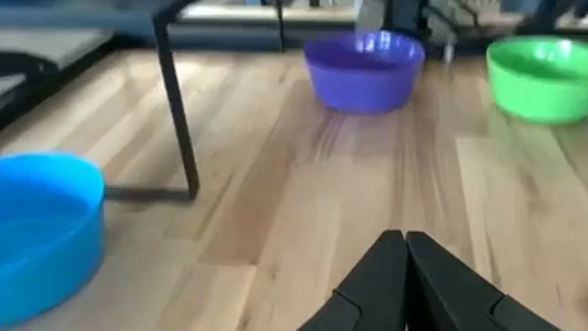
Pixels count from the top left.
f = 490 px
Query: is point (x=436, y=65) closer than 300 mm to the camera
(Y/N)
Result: N
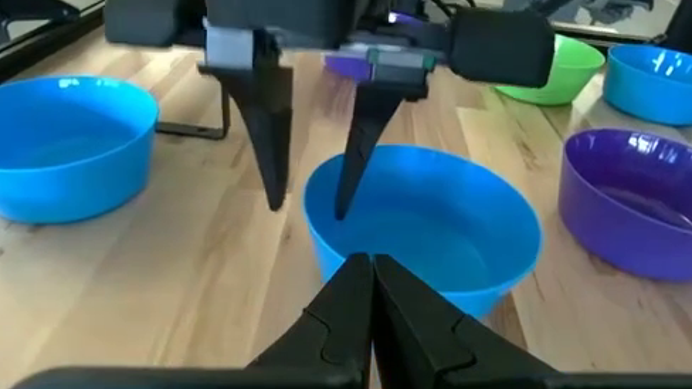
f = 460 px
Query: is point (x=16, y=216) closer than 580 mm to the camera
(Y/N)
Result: Y
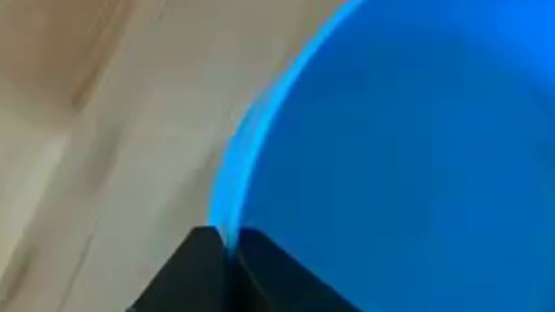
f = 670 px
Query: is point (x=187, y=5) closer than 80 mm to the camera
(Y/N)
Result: N
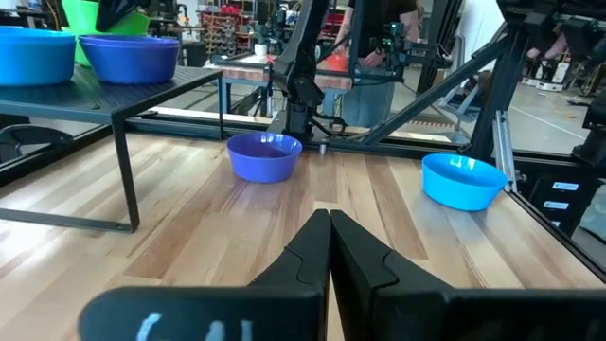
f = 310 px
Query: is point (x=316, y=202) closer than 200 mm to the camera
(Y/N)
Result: N
